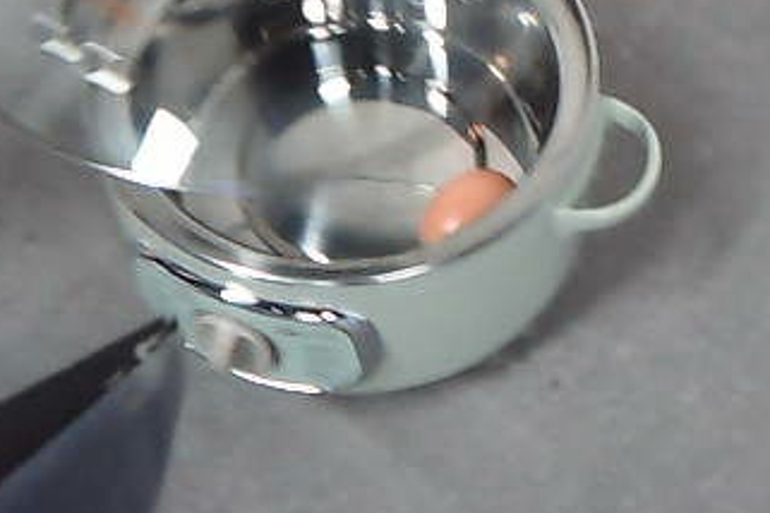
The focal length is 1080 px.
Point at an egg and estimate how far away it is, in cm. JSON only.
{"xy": [466, 195], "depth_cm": 51.4}
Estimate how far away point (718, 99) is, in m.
0.671
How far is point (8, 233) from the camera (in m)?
0.598
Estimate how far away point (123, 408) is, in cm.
10.8
